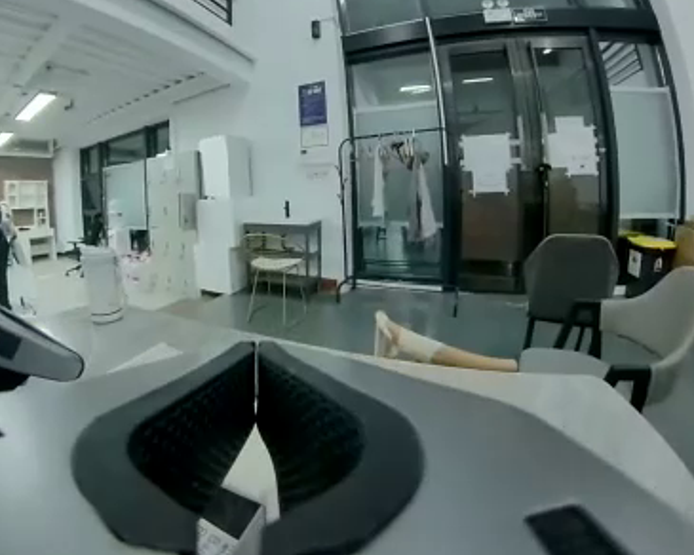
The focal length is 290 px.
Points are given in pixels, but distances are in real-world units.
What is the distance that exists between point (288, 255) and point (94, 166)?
13.062 ft

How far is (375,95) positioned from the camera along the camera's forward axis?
2.61 meters

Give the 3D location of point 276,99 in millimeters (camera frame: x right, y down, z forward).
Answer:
(-651, -1821, 2526)

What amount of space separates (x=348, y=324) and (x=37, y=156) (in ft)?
18.92

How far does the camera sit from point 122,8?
0.97 meters

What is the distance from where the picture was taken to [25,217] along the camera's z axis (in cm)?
296.4

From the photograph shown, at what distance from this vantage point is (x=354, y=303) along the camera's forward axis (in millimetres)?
2669

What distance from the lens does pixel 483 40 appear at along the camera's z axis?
216.6 cm

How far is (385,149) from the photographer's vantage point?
7.670 ft

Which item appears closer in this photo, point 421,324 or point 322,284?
point 421,324

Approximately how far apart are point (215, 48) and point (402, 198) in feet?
7.65

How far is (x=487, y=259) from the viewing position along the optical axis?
277.7 centimetres

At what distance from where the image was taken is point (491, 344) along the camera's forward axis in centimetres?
196.2

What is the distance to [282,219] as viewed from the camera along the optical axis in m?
2.71

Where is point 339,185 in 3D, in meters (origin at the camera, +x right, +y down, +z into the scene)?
(-0.049, -0.854, 2.632)

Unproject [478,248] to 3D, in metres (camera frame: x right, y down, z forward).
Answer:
(1.247, -0.240, 2.775)

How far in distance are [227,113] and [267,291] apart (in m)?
2.08

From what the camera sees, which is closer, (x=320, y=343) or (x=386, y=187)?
(x=320, y=343)

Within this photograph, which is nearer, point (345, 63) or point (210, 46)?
point (210, 46)

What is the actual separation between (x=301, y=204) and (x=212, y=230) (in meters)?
0.95

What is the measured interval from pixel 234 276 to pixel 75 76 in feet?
9.85
